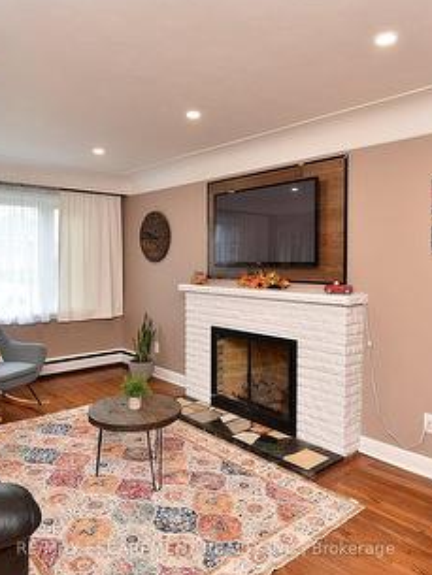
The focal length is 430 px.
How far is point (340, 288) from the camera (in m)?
3.21
